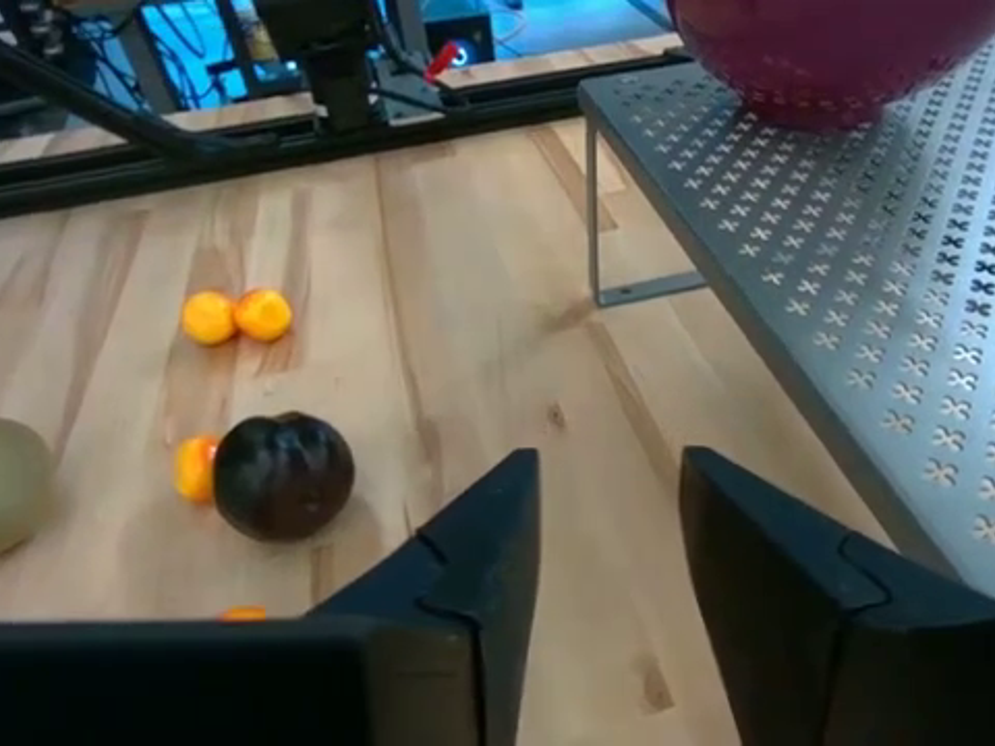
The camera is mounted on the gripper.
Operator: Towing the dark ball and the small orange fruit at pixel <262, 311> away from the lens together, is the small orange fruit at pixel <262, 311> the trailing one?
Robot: no
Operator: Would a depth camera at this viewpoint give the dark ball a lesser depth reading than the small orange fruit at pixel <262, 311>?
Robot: yes
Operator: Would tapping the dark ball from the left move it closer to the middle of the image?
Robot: yes
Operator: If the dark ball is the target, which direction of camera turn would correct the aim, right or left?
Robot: left
